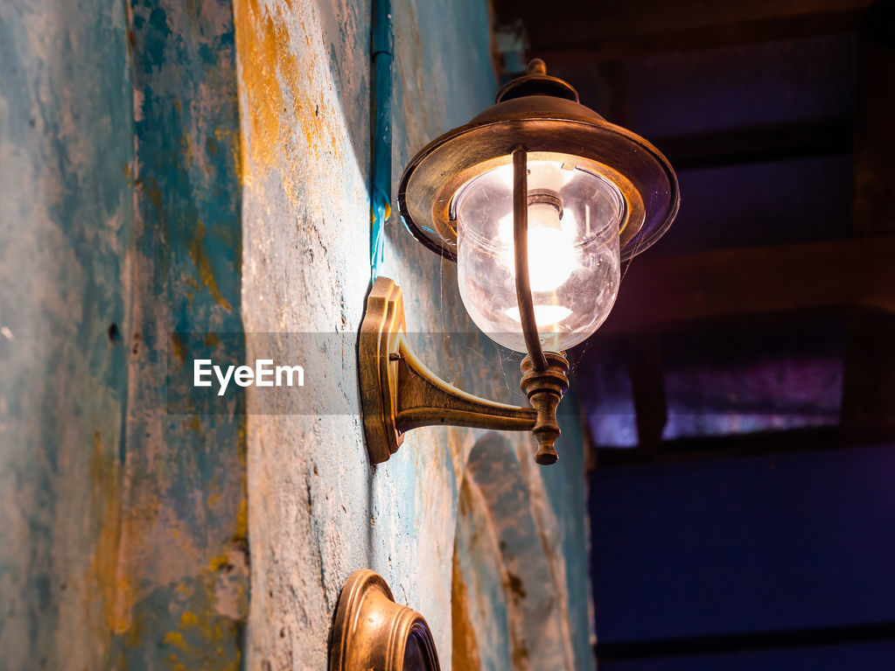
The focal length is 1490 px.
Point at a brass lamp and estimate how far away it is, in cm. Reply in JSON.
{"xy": [517, 251], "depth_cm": 111.4}
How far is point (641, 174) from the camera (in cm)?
117.3
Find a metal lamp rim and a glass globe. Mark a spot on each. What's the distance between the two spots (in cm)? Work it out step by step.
Metal lamp rim: pixel (541, 136), depth ≈ 114.3 cm
Glass globe: pixel (552, 252), depth ≈ 116.5 cm
Offset in the image plane ≈ 8.7 cm
Depth offset = 116.5 - 114.3 = 2.2 cm
Total distance = sqrt(offset in the image plane^2 + depth offset^2) = sqrt(8.7^2 + 2.2^2) = 9.0 cm
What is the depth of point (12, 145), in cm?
87.6
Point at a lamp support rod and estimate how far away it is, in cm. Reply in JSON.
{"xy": [526, 262], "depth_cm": 111.2}
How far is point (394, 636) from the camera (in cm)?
111.4
